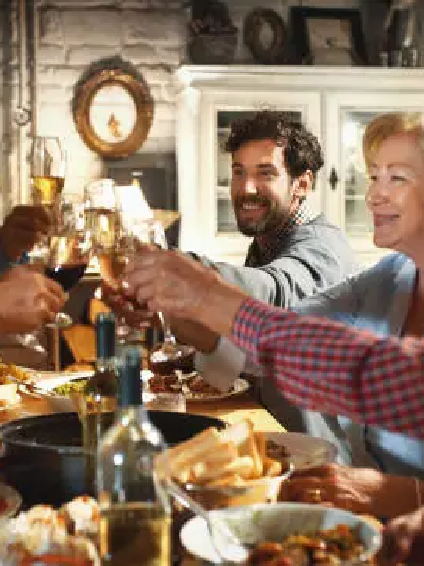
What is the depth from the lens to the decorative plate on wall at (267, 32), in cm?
491.4
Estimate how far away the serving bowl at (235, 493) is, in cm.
121.2
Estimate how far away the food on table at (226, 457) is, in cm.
121.7
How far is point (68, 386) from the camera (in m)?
2.12
